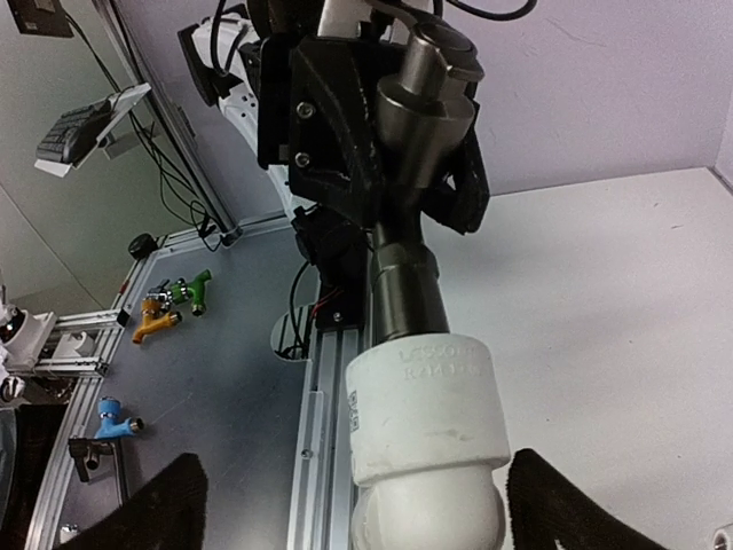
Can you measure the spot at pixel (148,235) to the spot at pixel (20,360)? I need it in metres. 0.440m
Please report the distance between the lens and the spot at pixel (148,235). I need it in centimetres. 86.2cm
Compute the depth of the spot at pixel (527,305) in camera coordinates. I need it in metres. 0.502m
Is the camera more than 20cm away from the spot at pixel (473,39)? yep
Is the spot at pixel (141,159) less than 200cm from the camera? yep
